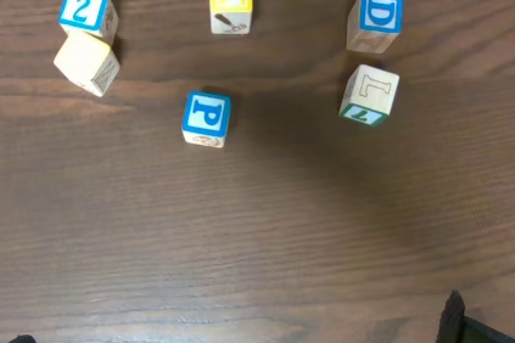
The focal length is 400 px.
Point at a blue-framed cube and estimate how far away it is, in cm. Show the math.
Location: (208, 107)
Edges: (184, 114), (228, 123)
Size in pixels = √((228 - 184)² + (123 - 114)²) = 45 px
True size ≈ 3.1 cm
Distance = focal length × true size / size in pixels = 400 × 3.1 / 45 = 27.6 cm
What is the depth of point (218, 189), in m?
0.302
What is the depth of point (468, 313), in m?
0.302
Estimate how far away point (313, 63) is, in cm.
31.3
